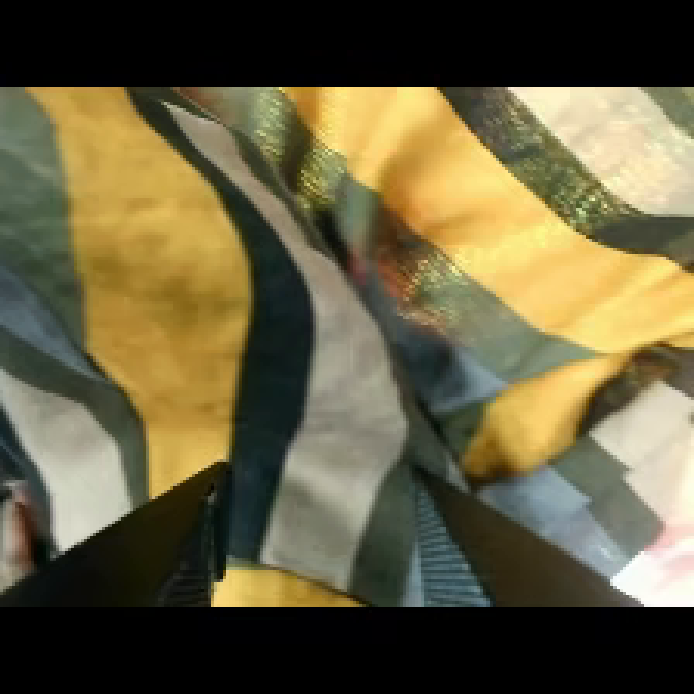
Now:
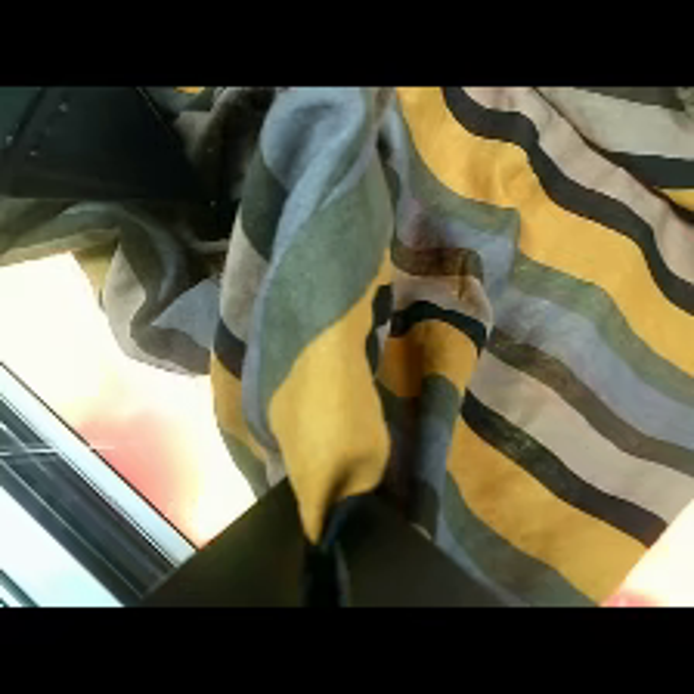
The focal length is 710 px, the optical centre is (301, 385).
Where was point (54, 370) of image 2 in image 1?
out of view
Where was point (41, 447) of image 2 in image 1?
out of view
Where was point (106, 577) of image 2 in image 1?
out of view
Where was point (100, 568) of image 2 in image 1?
out of view
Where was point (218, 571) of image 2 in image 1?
on the gripper
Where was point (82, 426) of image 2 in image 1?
out of view
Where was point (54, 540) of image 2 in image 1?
out of view
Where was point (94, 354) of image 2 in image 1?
out of view
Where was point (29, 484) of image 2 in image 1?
out of view
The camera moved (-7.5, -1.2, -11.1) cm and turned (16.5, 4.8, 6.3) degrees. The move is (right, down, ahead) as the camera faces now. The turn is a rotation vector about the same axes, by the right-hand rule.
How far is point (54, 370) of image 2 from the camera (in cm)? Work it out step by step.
Match in image 1: out of view, so can't triangulate
Estimated depth ≈ 35.5 cm
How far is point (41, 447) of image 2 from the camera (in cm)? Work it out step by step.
Match in image 1: out of view, so can't triangulate
Estimated depth ≈ 35.4 cm
